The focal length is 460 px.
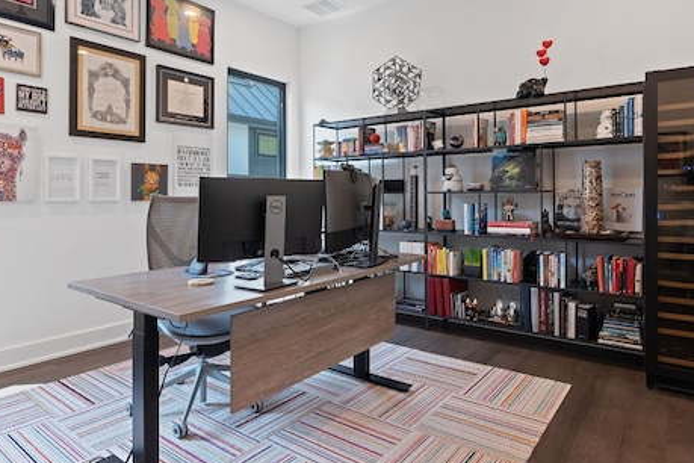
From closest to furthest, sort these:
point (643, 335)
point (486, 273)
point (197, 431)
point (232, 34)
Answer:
point (197, 431)
point (643, 335)
point (486, 273)
point (232, 34)

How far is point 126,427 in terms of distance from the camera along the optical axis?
2.32m

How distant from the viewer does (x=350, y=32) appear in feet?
15.8

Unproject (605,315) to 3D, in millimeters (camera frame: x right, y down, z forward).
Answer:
(1869, 603, 3376)

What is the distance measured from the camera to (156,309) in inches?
62.3

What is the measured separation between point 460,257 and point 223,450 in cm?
246

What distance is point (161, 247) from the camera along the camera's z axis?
2.59m

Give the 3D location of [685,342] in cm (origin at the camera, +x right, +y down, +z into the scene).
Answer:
(196, 64, 271)

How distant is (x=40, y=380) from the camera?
2.88m

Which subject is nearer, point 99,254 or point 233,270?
point 233,270

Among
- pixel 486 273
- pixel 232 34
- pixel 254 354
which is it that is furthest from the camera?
pixel 232 34

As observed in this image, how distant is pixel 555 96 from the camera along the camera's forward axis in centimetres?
338

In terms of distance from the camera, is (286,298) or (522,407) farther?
(522,407)

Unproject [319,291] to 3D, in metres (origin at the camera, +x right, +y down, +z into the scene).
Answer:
(-0.13, 0.29, 2.26)

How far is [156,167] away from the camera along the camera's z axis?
3832 millimetres

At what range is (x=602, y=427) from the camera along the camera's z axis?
2.33m

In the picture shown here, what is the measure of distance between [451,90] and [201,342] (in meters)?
3.14

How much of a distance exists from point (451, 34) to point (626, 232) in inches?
88.4

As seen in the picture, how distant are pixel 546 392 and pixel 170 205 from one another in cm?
244

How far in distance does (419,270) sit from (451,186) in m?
0.81

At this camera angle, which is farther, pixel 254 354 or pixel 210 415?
pixel 210 415

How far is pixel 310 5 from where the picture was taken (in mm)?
4526

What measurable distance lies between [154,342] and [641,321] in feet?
10.2
